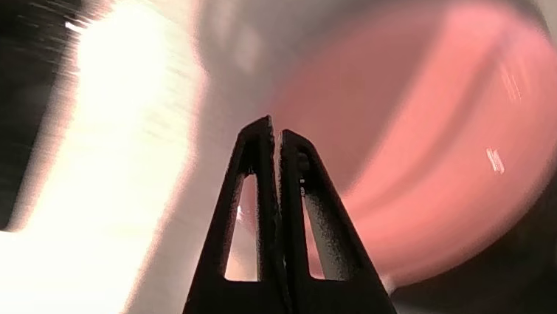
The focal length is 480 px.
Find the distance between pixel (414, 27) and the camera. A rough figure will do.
28 centimeters

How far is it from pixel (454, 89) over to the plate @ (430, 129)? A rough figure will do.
3 centimeters

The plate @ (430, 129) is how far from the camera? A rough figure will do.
32 centimeters

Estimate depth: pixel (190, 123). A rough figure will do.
27 centimeters

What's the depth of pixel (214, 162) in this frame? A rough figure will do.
29 centimeters

